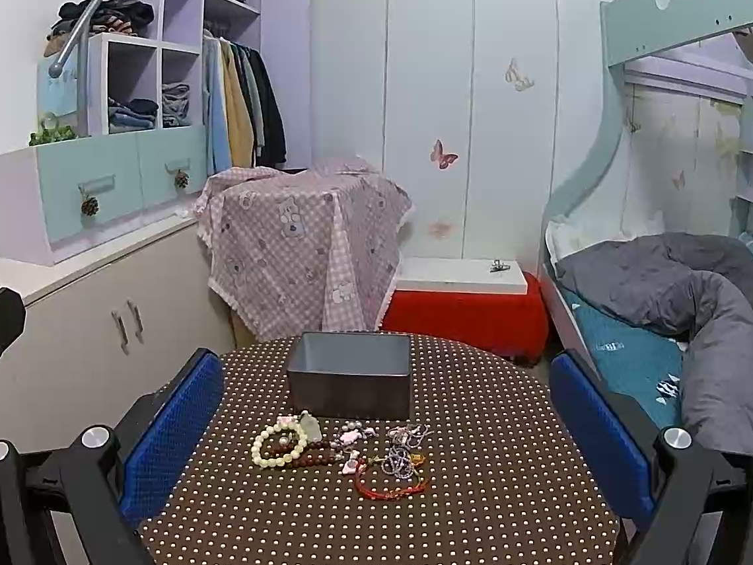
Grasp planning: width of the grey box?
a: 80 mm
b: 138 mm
b

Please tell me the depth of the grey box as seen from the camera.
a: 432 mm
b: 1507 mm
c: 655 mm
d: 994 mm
a

